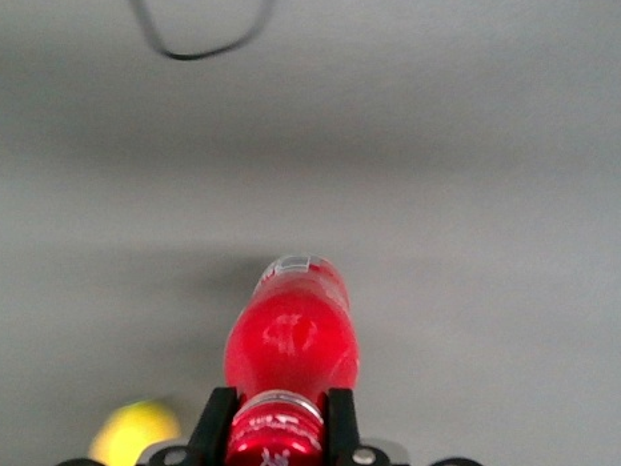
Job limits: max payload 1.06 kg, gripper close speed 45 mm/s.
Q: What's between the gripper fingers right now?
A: A red bottle is between the fingers, around its cap end.
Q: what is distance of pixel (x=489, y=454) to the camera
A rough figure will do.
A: Approximately 41 centimeters
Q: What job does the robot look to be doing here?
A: It seems to be picking up or placing a red bottle.
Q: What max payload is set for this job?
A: The max payload is set to 1.06 kg.
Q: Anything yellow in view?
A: Yes, at the lower left.
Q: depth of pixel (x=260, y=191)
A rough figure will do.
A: Approximately 39 centimeters
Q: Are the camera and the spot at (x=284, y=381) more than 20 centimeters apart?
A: No
